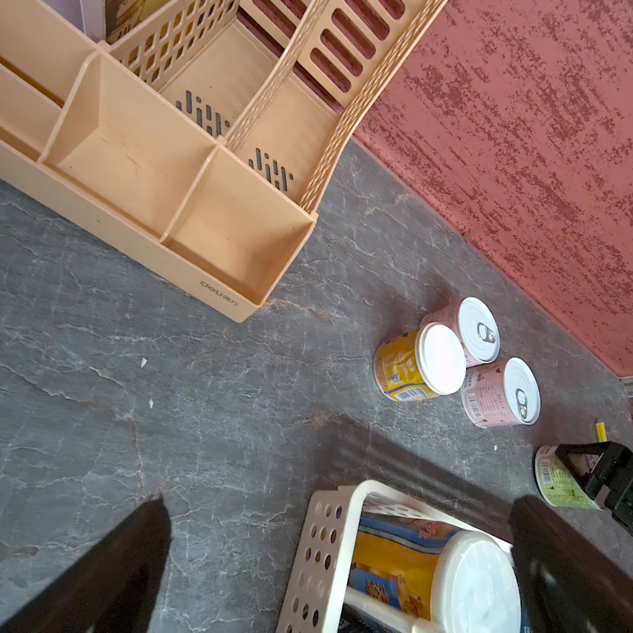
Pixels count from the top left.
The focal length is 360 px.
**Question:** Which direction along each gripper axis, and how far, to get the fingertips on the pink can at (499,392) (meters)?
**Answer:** Right: 0.190m / down: 0.179m / forward: 0.274m

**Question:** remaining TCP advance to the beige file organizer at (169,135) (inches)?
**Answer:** 8.3in

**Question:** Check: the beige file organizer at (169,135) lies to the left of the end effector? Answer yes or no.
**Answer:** Yes

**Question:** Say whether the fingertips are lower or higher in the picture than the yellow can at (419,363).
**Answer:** Lower

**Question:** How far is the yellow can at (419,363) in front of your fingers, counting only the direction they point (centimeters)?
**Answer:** 21.7cm

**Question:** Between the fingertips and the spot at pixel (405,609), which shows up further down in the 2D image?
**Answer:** The spot at pixel (405,609)

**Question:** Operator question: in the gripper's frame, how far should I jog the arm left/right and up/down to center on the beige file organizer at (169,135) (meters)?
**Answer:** Left: 0.118m / up: 0.080m

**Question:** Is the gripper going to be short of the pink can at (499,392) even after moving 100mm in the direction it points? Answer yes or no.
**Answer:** Yes

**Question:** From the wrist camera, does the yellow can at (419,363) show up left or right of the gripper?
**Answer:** Right

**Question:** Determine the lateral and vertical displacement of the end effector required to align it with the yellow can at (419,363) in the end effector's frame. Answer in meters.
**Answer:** Right: 0.075m / down: 0.103m

